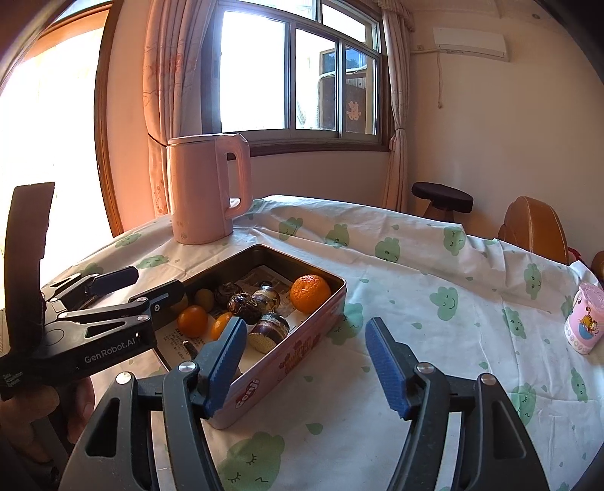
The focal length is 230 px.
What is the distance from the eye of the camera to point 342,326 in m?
0.253

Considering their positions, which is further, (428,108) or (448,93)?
(428,108)

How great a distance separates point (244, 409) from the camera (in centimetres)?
15.6

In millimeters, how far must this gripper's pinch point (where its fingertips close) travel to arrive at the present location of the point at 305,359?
105

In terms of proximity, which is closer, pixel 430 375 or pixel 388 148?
pixel 430 375

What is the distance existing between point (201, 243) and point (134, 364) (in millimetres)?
290

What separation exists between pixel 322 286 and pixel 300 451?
0.561 feet

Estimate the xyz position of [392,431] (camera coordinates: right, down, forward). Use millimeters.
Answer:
(72, 141, 141)

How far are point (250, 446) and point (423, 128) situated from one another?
2.705 metres

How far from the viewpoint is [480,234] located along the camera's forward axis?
187.7 centimetres

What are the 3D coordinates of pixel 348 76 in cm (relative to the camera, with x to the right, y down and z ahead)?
(37.5, -158.6, 151.2)

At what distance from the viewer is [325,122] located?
158.6 cm

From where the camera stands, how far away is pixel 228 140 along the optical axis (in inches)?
14.34

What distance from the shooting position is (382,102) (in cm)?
178.8

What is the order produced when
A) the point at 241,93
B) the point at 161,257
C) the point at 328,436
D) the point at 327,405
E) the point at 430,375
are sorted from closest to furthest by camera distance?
the point at 430,375
the point at 328,436
the point at 327,405
the point at 161,257
the point at 241,93

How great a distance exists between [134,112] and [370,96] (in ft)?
6.617

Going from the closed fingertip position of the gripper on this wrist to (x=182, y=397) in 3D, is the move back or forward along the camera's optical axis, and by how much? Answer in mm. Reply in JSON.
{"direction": "back", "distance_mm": 73}

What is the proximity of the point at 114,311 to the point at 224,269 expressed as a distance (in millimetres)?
188

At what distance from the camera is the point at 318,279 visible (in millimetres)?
262

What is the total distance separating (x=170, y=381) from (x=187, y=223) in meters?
0.413

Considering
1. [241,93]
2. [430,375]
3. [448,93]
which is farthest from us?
[448,93]

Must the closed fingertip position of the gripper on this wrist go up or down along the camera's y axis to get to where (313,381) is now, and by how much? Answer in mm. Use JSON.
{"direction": "down", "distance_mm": 75}

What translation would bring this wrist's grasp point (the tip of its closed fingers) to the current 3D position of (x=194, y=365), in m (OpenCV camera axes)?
(-0.042, 0.003, -0.056)

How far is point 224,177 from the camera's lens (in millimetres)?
417

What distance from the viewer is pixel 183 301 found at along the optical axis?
22.7cm

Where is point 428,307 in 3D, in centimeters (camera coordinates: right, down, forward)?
(16.4, 6.3, 27.2)

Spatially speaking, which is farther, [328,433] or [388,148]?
[388,148]
